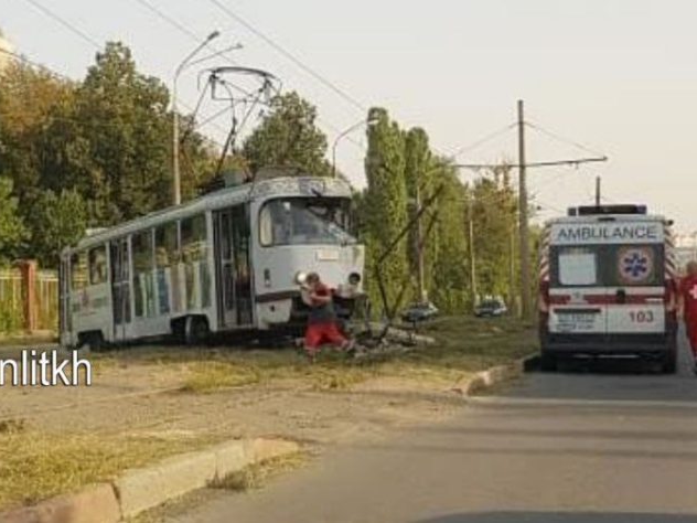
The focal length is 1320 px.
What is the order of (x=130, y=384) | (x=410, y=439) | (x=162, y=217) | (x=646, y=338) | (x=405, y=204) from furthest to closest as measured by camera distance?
(x=405, y=204) > (x=162, y=217) > (x=646, y=338) > (x=130, y=384) > (x=410, y=439)

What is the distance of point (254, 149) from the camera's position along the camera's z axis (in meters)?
69.0

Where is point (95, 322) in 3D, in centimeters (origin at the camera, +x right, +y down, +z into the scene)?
(-575, 139, 2989)

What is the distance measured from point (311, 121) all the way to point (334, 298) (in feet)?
157

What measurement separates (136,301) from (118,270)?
1280 millimetres

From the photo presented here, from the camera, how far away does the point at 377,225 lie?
71.0 m

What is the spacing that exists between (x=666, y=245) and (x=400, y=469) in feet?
40.0

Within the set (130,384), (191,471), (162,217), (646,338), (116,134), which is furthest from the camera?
(116,134)

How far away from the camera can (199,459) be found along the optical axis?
1011cm

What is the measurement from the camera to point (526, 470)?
35.7 feet

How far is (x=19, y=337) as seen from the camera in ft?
145

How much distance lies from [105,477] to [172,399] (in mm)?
6721

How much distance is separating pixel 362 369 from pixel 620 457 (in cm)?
866

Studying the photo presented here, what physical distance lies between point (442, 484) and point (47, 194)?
46.5 meters

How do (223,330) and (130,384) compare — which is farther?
(223,330)

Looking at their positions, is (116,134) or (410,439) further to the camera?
(116,134)

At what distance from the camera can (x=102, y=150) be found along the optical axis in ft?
187

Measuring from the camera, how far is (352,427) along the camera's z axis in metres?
13.8

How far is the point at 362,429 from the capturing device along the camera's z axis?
13843mm

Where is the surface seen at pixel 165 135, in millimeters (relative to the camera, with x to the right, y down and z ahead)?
(-7918, -5478, 57121)

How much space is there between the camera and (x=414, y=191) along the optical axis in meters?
74.7

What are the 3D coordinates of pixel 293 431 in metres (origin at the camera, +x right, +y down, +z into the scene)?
(-0.54, 1.69, 13.02)

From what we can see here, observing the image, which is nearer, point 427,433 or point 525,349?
point 427,433
